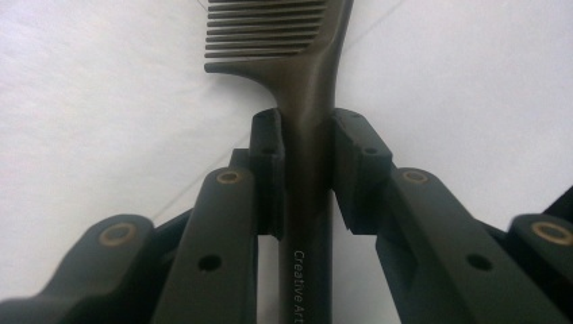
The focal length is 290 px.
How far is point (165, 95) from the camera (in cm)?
11.2
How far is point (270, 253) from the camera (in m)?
0.108
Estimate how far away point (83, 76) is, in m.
0.110
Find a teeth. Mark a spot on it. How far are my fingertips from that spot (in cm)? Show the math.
Where the fingertips would meet: pixel (299, 149), depth ~ 10.8 cm
Teeth: pixel (260, 29), depth ~ 9.3 cm
Forward = object depth - fingertip depth = 9.3 - 10.8 = -1.5 cm
Right of the fingertips ~ -1.3 cm
Down from the fingertips ~ -3.8 cm
Total distance = sqrt(forward**2 + right**2 + down**2) = sqrt((-1.5)**2 + (-1.3)**2 + (-3.8)**2) = 4.3 cm
